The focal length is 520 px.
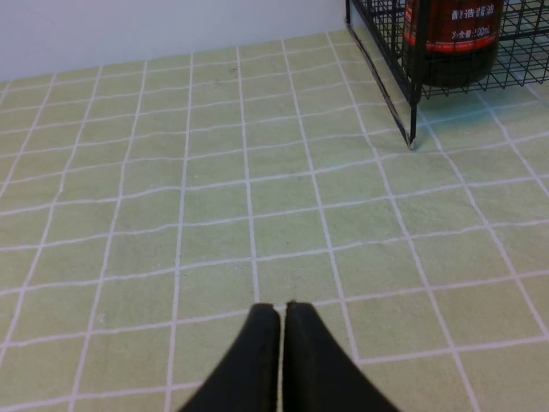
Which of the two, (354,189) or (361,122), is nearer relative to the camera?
(354,189)

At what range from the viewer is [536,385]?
24.4 centimetres

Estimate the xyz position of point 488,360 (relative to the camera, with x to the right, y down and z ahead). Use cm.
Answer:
(10.6, 7.6, 25.6)

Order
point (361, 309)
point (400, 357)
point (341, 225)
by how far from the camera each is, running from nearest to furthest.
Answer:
point (400, 357), point (361, 309), point (341, 225)

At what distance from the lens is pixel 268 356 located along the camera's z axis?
0.295 feet

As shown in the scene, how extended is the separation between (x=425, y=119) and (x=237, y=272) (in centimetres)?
20.8

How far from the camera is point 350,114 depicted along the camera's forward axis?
17.17 inches

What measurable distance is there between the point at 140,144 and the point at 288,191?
0.145 meters

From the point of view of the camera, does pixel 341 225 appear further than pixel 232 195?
No

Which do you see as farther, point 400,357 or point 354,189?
point 354,189

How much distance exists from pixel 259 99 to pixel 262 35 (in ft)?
0.402

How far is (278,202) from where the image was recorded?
0.362 meters

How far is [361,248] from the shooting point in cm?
32.1

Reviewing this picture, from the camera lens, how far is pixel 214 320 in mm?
291

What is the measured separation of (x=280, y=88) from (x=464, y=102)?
0.162 metres

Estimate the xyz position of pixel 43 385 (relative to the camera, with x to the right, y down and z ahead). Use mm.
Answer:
(-121, 94, 270)

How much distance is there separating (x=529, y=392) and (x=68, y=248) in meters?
0.285

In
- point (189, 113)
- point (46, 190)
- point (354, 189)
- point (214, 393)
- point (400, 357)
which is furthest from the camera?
point (189, 113)

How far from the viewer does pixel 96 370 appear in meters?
0.274

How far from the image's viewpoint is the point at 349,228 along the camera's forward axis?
336mm

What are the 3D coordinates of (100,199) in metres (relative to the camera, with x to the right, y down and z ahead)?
(-0.130, -0.005, 0.385)

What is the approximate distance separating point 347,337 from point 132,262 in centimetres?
14.7

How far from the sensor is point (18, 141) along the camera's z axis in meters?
0.458
